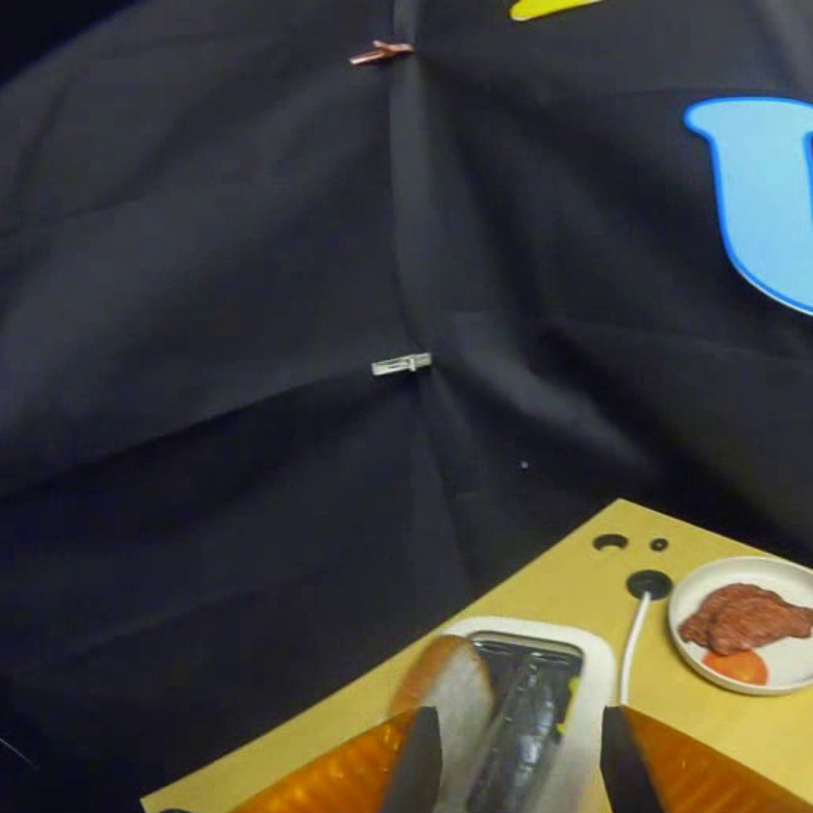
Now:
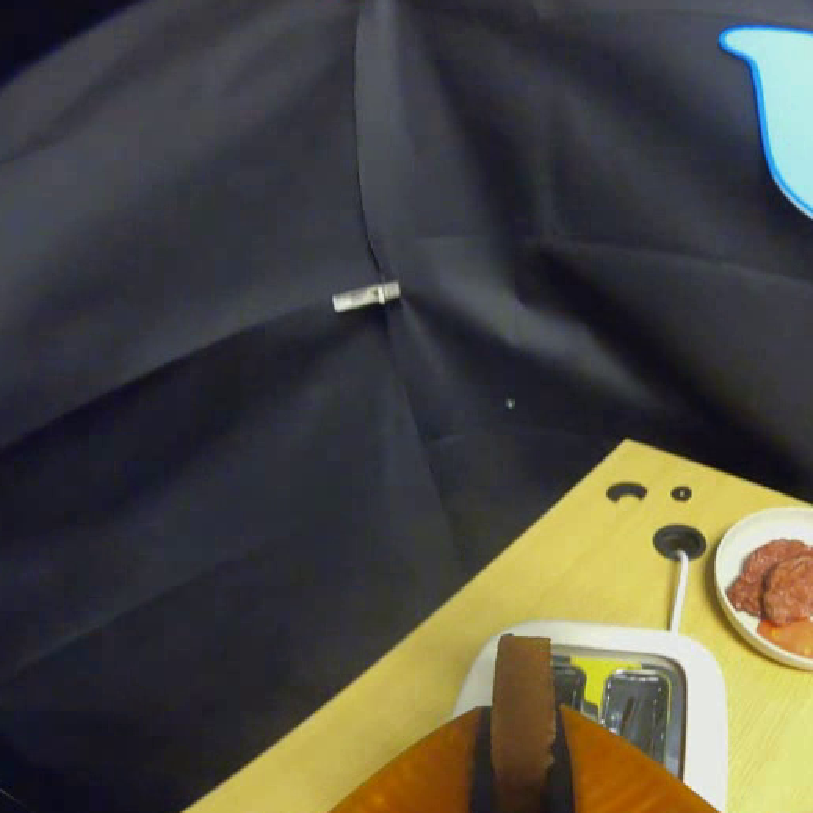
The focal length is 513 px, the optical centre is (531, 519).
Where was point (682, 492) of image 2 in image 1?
[659, 543]
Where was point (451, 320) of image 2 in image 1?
[474, 388]
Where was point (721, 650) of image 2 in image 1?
[667, 675]
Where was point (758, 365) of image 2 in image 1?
[728, 430]
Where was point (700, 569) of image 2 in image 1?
[661, 607]
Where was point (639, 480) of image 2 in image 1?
[623, 532]
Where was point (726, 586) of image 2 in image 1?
[679, 621]
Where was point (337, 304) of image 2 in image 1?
[376, 370]
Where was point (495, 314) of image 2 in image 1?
[511, 383]
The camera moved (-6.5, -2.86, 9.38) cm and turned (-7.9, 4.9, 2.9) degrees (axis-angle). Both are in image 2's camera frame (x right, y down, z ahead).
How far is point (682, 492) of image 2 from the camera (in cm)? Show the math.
Match in image 1: (659, 543)
Lens distortion: small
With the camera's turn undone = (659, 543) rotated by (7.9, -4.9, -2.9) degrees = (613, 467)
Disparity in x = 613 - 682 = -69 px
Pixels from centre = 613 - 531 = 82 px
Depth = (focal length * move right - pixels from centre * move ahead) / disparity = (513 * (-6.5) - 82 * 9.38) / (-69) = (-3334.5 - 769.16) / (-69) = -4103.66 / (-69) = 59.5 cm
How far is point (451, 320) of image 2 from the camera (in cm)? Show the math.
Match in image 1: (474, 388)
Lens distortion: too large to triangulate
Estimated depth: about 68.7 cm
